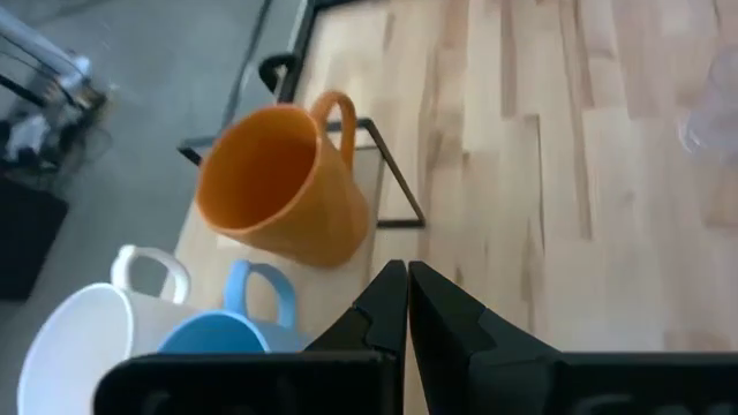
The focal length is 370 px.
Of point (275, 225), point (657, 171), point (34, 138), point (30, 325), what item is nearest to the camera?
point (275, 225)

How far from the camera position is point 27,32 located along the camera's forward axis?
272.2 cm

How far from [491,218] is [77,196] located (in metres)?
2.817

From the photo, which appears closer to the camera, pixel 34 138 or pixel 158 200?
pixel 158 200

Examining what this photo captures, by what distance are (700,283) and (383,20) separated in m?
0.538

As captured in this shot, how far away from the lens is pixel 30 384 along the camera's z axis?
217 millimetres

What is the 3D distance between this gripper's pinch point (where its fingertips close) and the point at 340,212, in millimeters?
130

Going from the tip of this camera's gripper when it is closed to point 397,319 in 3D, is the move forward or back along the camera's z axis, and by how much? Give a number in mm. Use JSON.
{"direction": "back", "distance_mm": 41}

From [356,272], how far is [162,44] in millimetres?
3259

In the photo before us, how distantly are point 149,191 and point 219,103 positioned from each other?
2.158ft

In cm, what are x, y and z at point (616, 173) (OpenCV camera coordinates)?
(24.9, -3.9, 37.7)

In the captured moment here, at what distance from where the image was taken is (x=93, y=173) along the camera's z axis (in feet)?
7.910

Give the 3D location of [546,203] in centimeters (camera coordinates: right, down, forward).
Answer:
(18.2, -0.8, 39.0)

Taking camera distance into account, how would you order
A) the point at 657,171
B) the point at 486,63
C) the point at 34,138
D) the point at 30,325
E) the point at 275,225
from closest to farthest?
the point at 275,225 → the point at 657,171 → the point at 486,63 → the point at 30,325 → the point at 34,138

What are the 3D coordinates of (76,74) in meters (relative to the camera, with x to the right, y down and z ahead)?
(-2.345, -1.086, 2.926)

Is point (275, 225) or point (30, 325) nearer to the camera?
point (275, 225)

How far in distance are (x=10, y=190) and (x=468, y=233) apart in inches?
107.11

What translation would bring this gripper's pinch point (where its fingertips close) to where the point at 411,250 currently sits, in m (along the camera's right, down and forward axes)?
(0.034, 0.026, 0.314)

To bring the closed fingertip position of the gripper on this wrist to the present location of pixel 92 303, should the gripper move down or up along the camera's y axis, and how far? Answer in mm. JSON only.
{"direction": "down", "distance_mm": 38}

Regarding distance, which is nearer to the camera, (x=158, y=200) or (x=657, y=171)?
(x=657, y=171)

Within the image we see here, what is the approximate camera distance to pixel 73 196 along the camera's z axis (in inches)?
93.81

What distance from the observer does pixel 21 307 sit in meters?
2.092

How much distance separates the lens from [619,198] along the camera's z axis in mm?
366

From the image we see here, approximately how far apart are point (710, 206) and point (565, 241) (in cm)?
12.5

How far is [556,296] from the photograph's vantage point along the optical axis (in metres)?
0.351

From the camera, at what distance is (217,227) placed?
0.208m

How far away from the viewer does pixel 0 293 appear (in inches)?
79.29
